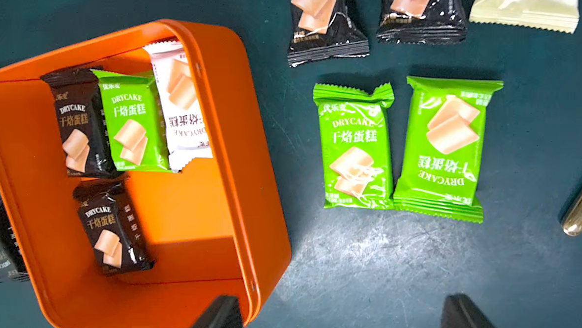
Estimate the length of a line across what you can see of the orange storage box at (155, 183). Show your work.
True size ≈ 20.0 cm
Edges: (10, 218), (269, 156)
Size in pixels = sqrt((269 - 10)^2 + (218 - 156)^2) = 266 px
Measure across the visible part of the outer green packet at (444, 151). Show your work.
True size ≈ 8.0 cm
Edges: (436, 215), (455, 79)
Size in pixels = sqrt((455 - 436)^2 + (215 - 79)^2) = 137 px
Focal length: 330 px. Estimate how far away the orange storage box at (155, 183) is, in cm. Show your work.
Depth = focal length * true size / size in pixels = 330 * 20.0 / 266 = 24.8 cm
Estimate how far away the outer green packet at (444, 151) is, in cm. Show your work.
Depth = focal length * true size / size in pixels = 330 * 8.0 / 137 = 19.3 cm
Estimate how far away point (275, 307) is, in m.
0.274
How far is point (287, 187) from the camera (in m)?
0.251
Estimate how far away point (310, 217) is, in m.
0.251
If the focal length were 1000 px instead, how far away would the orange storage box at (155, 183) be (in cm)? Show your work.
Depth = focal length * true size / size in pixels = 1000 * 20.0 / 266 = 75.2 cm
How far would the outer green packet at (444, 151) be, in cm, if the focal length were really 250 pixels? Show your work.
Depth = focal length * true size / size in pixels = 250 * 8.0 / 137 = 14.6 cm
